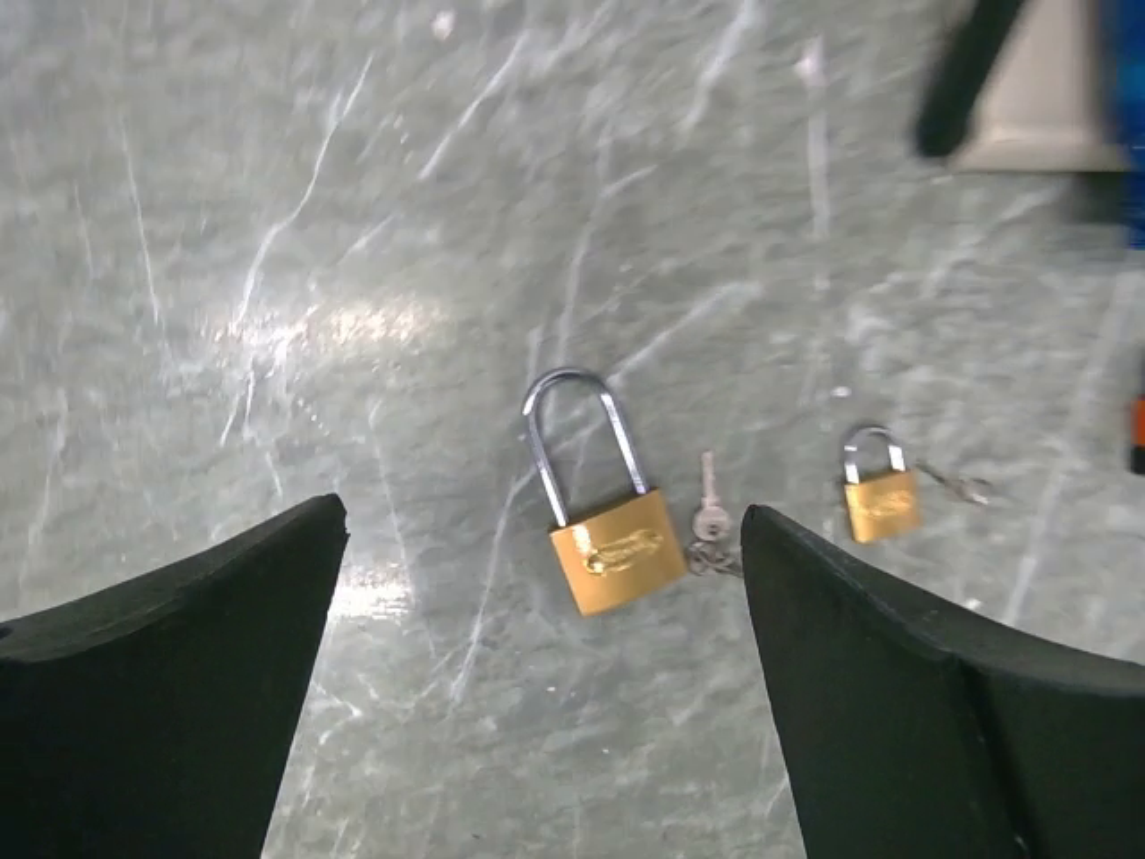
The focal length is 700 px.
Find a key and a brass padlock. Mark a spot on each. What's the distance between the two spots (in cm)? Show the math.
Key: at (709, 523), depth ≈ 34.9 cm
Brass padlock: at (618, 553), depth ≈ 32.7 cm
Gap across the image ≈ 4.8 cm
Depth gap = 34.9 - 32.7 = 2.2 cm
Distance = sqrt(gap across the image^2 + depth gap^2) = sqrt(4.8^2 + 2.2^2) = 5.3 cm
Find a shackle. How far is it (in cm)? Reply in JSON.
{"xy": [566, 374], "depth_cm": 33.3}
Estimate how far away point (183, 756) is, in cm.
8.9
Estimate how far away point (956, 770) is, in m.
0.066
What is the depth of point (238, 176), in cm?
30.4
